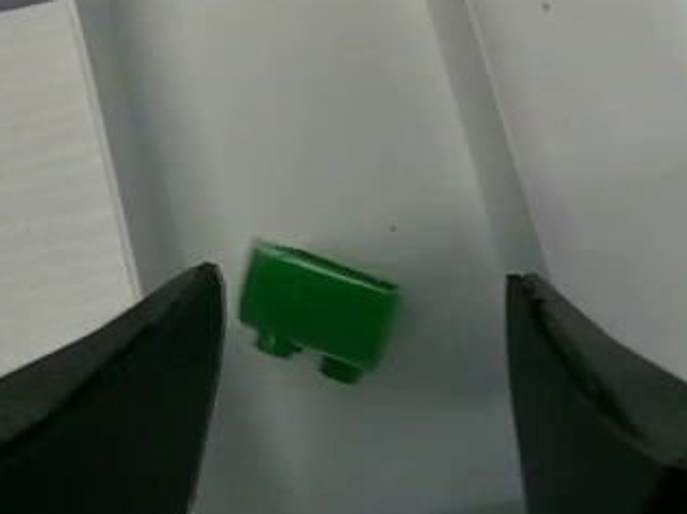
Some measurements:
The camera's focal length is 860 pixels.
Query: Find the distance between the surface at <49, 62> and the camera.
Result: Approximately 23.4 centimetres.
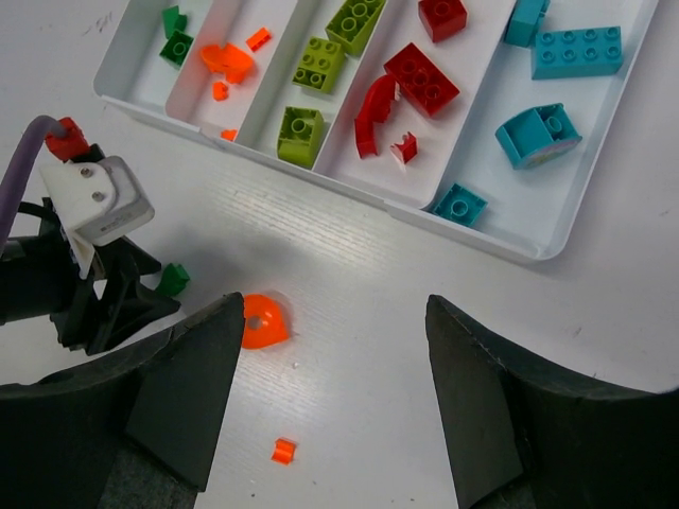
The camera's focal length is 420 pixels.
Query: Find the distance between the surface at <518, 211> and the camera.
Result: Approximately 34.5 centimetres.
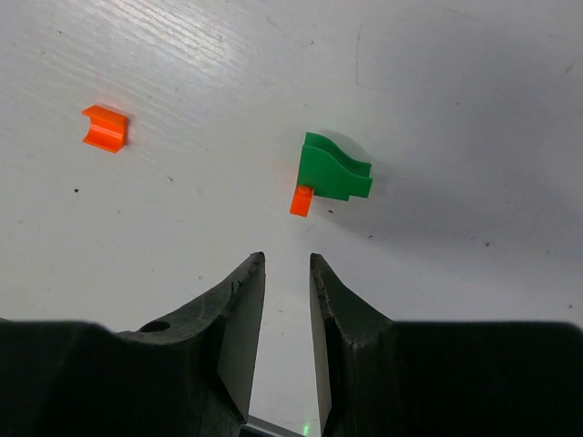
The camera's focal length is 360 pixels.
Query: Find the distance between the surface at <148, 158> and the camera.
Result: Approximately 17.6 centimetres.
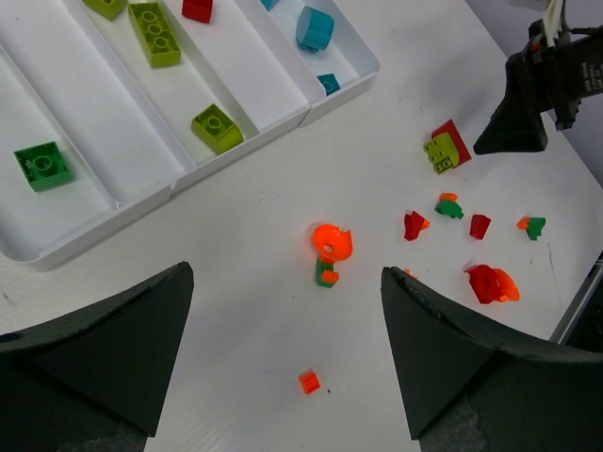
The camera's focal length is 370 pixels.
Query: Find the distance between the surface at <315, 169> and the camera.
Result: Approximately 44.2 centimetres.
